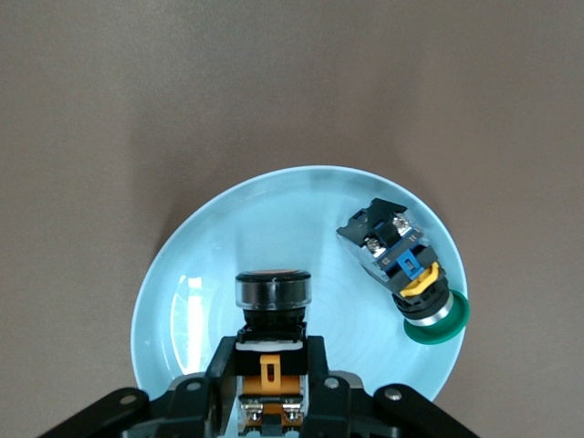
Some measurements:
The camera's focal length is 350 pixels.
Prompt: How far back is the spot at 345,262 relative to the spot at 411,275, as seen by the camera, in centimeters?
Response: approx. 3.3 cm

Prompt: Depth to the spot at 282,184, please. Use centimeters.
Response: approx. 17.7 cm

Prompt: In three-dimensional space, how far apart are the spot at 411,275 and the spot at 108,55, in centimeters?
Response: approx. 17.3 cm

Prompt: Determine whether the spot at 435,393 is positioned farther from the camera than the spot at 245,15.
Response: yes

Prompt: Need depth of the spot at 108,55 from the camera. Use centimeters.
Response: approx. 15.8 cm

Prompt: The spot at 292,213 is how far from the camera, in centimeters?
Response: approx. 18.9 cm

Prompt: Could you tell me how far apart the spot at 282,184 and the spot at 435,393 really are, in centimeters?
Response: approx. 16.1 cm

